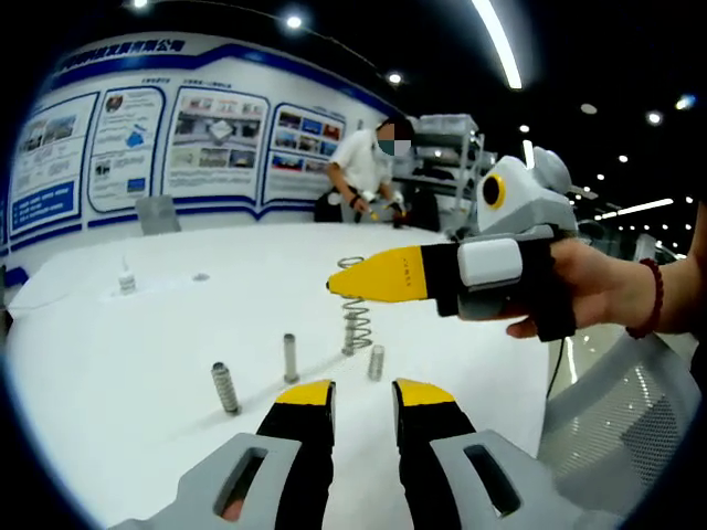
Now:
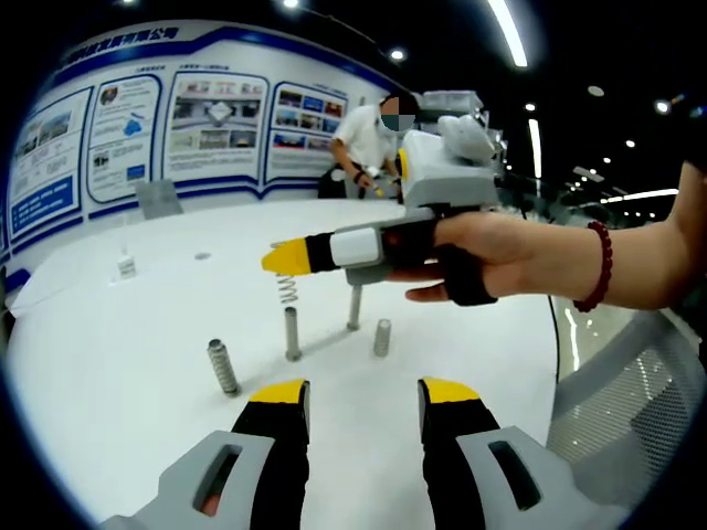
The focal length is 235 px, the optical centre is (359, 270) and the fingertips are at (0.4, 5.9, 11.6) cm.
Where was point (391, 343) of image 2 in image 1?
[384, 368]
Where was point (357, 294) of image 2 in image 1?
[351, 322]
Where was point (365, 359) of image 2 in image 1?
[359, 383]
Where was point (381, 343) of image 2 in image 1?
[375, 368]
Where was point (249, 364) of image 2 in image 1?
[249, 387]
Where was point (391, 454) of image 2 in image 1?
[380, 471]
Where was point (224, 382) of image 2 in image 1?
[226, 402]
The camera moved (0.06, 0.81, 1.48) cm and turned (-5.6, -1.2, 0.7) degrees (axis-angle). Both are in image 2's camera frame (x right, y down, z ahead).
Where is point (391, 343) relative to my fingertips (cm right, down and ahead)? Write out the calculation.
Match in image 1: (384, 368)
Lens distortion: small
With the camera's turn undone = (384, 368) rotated by (5.6, 1.2, -0.7) degrees = (389, 342)
Parallax in x = 389 - 391 = -2 px, too small to triangulate
Depth ≈ 26.0 cm
Right of the camera ≈ 3.7 cm
Down from the camera ≈ 8.4 cm
Offset = (right, down, depth) - fingertips = (3.7, 8.4, 26.0) - (0.4, 5.9, 11.6) = (3.3, 2.5, 14.4) cm
If I closed now, would that point be between the fingertips? no
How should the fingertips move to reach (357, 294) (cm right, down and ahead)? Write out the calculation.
Match in image 1: (351, 322)
Lens distortion: small
With the camera's turn undone = (351, 322) rotated by (5.6, 1.2, -0.7) degrees = (357, 298)
Parallax in y = 298 - 294 = 4 px, too small to triangulate
Depth ≈ 25.7 cm
Right of the camera = (x - centre x) · depth / focal length = (357 - 359) · 25.7 / 235 = -0.2 cm
Down from the camera = (y - centre y) · depth / focal length = (294 - 270) · 25.7 / 235 = 2.6 cm
Offset = (right, down, depth) - fingertips = (-0.2, 2.6, 25.7) - (0.4, 5.9, 11.6) = (-0.6, -3.3, 14.1) cm
If I closed now, would that point be between the fingertips? no
